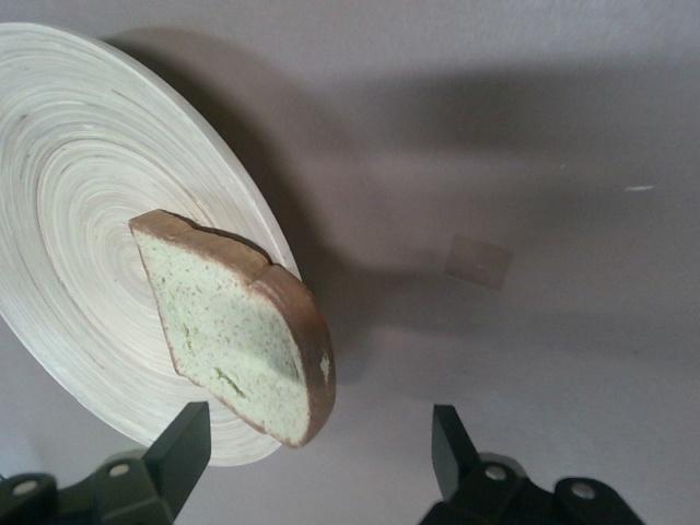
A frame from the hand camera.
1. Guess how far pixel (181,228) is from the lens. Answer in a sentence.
In camera coordinates, pixel (181,228) has a depth of 237 millimeters.
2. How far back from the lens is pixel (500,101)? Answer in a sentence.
From the viewpoint of this photo, pixel (500,101) is 174 millimeters away.
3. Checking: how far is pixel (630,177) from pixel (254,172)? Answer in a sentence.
Measured in 3D, the distance from pixel (630,177) to pixel (254,172) is 181 millimeters.
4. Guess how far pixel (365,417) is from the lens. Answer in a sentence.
Looking through the camera, pixel (365,417) is about 288 millimeters away.
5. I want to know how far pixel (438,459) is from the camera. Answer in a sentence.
Measured from the camera, pixel (438,459) is 139 millimeters away.
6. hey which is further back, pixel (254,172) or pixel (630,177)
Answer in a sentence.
Between pixel (254,172) and pixel (630,177), the object deeper in the scene is pixel (254,172).
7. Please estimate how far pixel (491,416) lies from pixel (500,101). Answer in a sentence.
A string stretched from pixel (491,416) to pixel (500,101) would measure 174 millimeters.
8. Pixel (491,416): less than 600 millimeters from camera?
yes
